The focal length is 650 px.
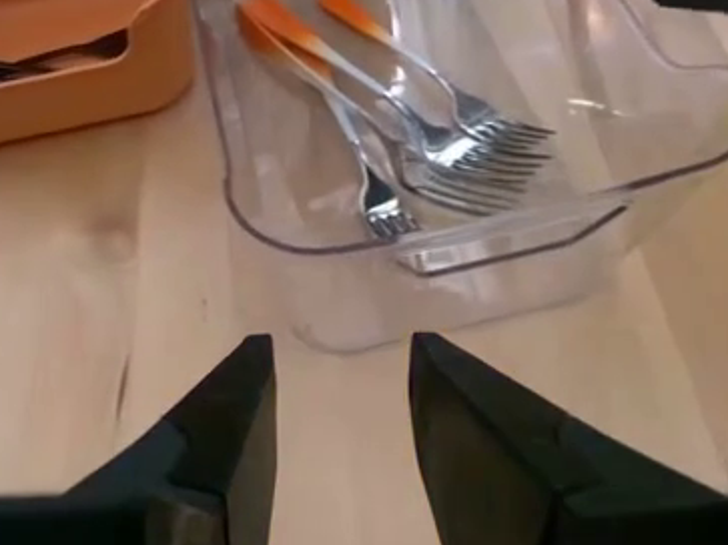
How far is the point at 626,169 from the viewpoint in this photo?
0.335m

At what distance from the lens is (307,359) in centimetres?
28.5

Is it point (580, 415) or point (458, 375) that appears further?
point (580, 415)

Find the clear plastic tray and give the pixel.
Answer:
(636,157)

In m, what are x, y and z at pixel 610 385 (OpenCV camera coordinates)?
(0.099, 0.046, 0.282)

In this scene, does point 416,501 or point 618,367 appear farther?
point 618,367

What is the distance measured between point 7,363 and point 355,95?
0.226 metres

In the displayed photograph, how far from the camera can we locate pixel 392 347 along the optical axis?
0.947ft

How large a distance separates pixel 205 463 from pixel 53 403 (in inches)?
9.73

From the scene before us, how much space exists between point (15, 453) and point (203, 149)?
0.582ft

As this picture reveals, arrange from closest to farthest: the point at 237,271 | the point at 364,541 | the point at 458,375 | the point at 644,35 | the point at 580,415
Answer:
the point at 458,375, the point at 364,541, the point at 580,415, the point at 237,271, the point at 644,35

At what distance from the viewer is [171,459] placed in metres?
0.063

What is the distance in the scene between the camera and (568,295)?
0.302 m

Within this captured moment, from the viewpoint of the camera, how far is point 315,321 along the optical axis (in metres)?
0.294

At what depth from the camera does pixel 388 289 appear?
0.303m

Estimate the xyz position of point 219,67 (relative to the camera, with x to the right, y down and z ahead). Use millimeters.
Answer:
(-85, -121, 372)

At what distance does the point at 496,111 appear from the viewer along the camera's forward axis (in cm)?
35.3

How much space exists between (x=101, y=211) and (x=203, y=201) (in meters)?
0.054
